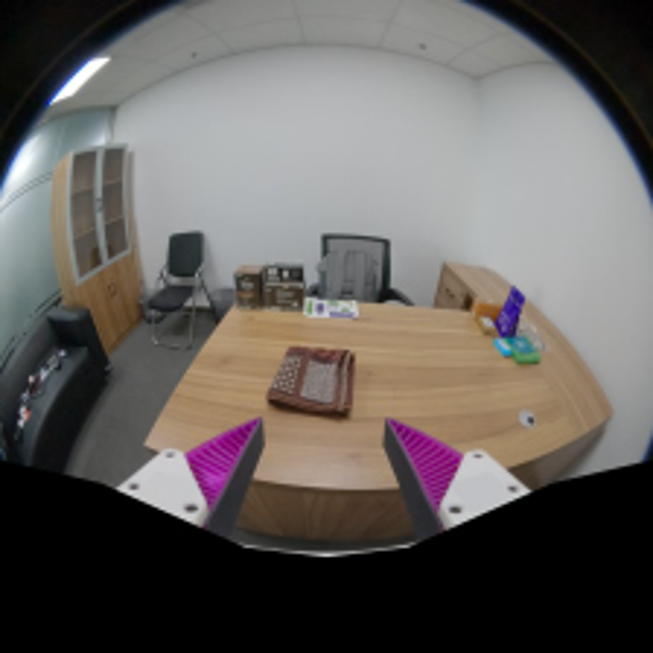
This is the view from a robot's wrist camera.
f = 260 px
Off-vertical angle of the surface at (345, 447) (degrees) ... 90°
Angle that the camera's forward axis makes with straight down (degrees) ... 58°
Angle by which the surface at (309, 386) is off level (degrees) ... 9°
